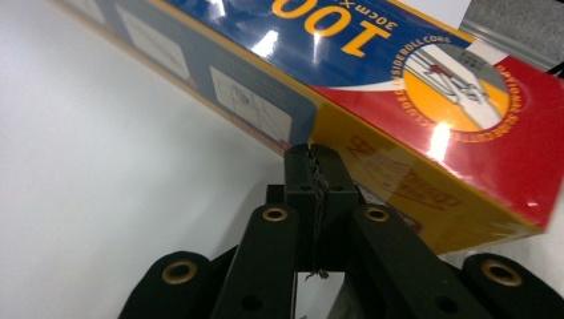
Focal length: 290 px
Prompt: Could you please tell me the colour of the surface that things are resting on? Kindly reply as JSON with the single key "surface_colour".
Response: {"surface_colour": "white"}

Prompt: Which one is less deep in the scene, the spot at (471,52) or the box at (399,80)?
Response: the box at (399,80)

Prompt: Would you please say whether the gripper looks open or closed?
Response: Closed, or very nearly so.

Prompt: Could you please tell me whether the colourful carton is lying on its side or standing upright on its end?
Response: The carton is lying on its side.

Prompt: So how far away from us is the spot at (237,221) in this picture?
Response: 6 inches

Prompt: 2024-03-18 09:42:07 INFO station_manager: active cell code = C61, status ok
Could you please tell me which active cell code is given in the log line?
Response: The active cell code given in the log line is C61.

